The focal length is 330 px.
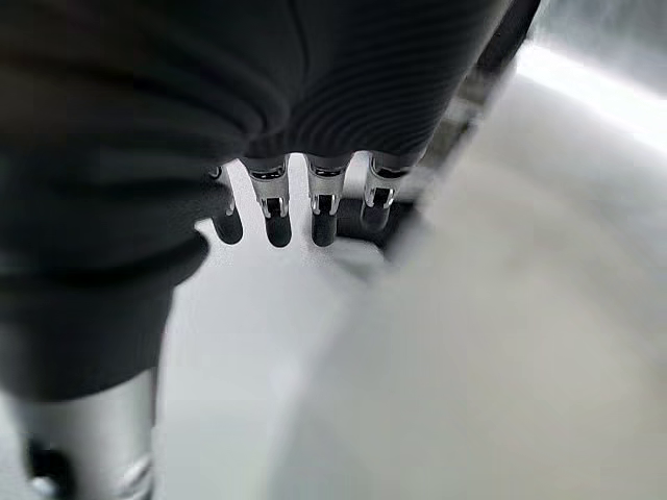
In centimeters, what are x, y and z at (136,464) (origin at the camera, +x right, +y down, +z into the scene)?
(-3.7, 4.0, 6.7)

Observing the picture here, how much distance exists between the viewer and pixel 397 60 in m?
0.062

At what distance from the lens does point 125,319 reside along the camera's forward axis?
0.181ft

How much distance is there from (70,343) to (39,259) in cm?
1.4

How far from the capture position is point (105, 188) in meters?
0.047

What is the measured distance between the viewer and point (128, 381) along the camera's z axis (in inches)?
2.36

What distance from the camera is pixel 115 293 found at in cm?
5.2

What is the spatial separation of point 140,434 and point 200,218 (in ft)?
0.149

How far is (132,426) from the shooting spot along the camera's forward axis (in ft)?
0.211

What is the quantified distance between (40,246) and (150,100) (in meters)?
0.027

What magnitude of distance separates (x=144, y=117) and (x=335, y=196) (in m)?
0.113

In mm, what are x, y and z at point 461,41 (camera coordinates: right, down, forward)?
(26, -40, 59)

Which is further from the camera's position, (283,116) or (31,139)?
(283,116)

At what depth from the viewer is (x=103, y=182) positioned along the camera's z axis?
0.047 m

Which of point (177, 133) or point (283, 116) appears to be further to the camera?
point (283, 116)

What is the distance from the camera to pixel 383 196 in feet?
0.504

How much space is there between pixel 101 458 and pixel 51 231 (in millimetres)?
43

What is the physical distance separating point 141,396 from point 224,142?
0.051 meters

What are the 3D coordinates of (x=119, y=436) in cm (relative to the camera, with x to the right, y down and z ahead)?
(-3.7, 3.2, 6.2)

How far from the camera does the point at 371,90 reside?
69 millimetres
